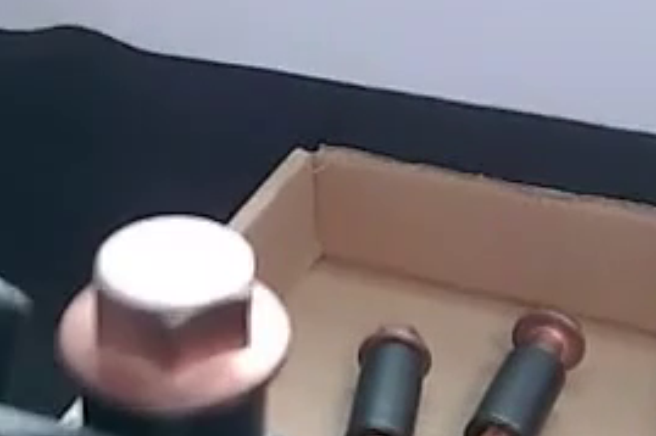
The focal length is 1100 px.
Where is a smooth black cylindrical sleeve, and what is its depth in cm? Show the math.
Pixel: (527, 386)
Opposite edges: (488, 390), (548, 418)
Apparent size = sqrt((548 - 488)**2 + (418 - 390)**2) = 66 px
Actual size ~ 1.6 cm
Distance = focal length * actual size / apparent size = 1100 * 1.6 / 66 = 26.7 cm
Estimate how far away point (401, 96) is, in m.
0.474
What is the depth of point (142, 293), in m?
0.095
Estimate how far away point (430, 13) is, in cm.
45.1
